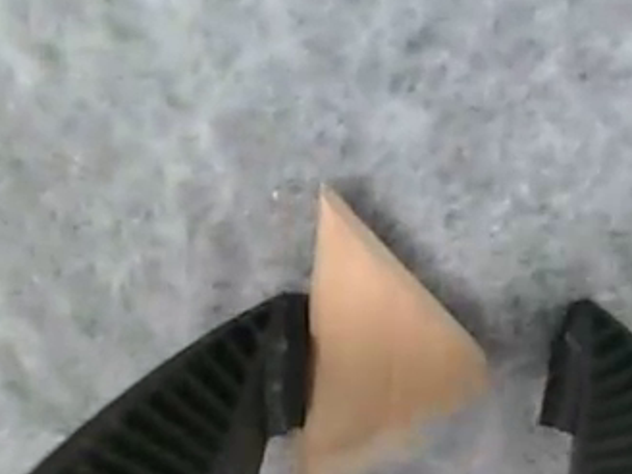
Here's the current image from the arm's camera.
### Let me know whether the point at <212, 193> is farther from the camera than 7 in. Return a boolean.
false

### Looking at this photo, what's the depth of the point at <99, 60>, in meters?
I'd estimate 0.097 m.

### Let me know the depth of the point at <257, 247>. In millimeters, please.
109 mm.

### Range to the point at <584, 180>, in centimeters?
About 10.6 cm from the camera.

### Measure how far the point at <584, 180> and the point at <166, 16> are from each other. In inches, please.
2.1 in or so.

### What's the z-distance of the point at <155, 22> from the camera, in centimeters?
Somewhere near 9.5 cm.

